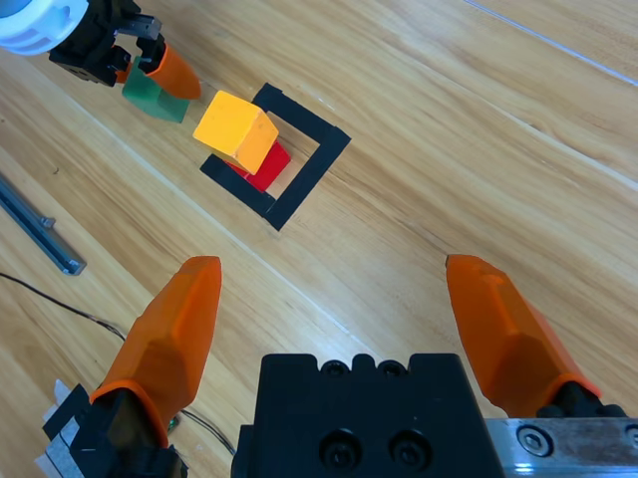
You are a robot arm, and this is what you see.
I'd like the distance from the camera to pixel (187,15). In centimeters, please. approximately 39.8 centimeters
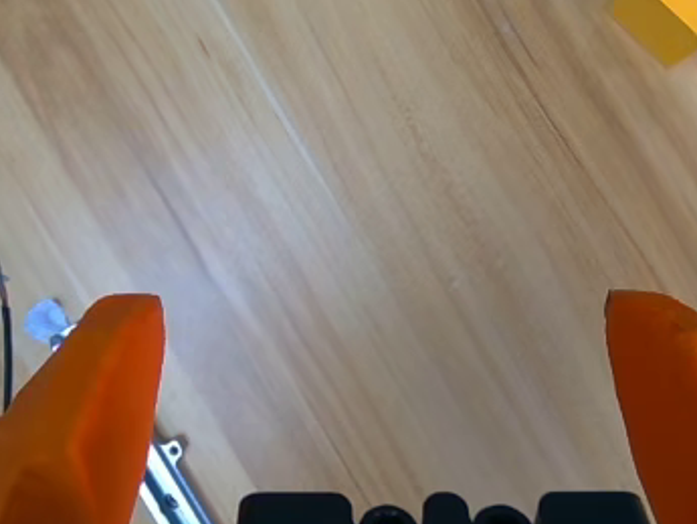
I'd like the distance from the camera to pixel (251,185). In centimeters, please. approximately 33.7 centimeters
